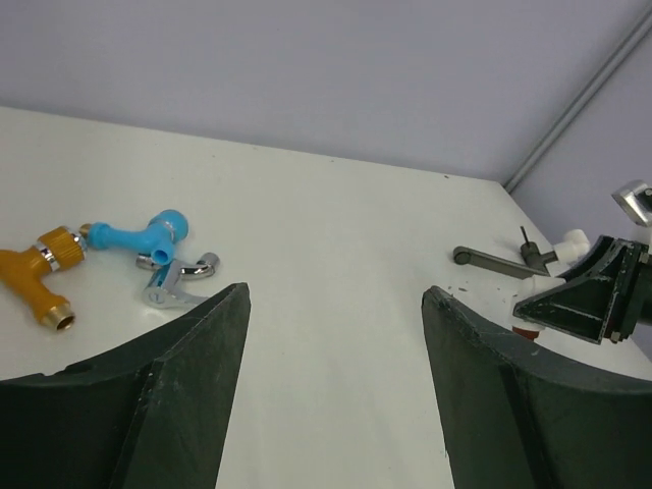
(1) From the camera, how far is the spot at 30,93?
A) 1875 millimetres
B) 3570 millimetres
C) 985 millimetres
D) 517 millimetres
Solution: D)
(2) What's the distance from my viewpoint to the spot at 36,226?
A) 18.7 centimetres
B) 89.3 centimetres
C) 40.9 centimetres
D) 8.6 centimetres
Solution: C)
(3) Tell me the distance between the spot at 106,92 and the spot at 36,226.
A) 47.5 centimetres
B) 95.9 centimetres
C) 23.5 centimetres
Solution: C)
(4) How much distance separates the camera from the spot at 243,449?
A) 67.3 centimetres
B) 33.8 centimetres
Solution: B)
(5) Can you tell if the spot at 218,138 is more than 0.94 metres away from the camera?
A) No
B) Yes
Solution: A)
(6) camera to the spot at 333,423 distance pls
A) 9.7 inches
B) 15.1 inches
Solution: B)
